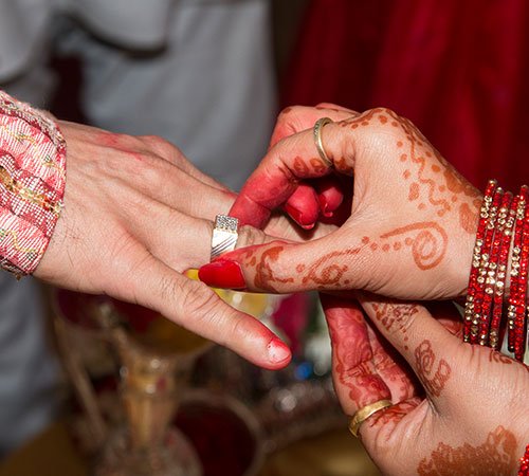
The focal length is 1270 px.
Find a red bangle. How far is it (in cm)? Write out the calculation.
Pixel: (476, 258)
Edge pixels: (466, 341), (491, 180)
Size in the image = sqrt((491 - 466)^2 + (341 - 180)^2) = 163 px
Physical size ≈ 6.5 cm
Depth = focal length * physical size / size in the image = 1270 * 6.5 / 163 = 50.6 cm
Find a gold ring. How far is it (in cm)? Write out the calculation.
Pixel: (318, 139)
Edge pixels: (320, 119), (325, 164)
Size in the image = sqrt((325 - 320)^2 + (164 - 119)^2) = 45 px
Physical size ≈ 1.9 cm
Depth = focal length * physical size / size in the image = 1270 * 1.9 / 45 = 53.6 cm
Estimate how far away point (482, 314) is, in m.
0.511
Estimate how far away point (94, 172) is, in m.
0.558
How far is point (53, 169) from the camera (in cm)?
53.7
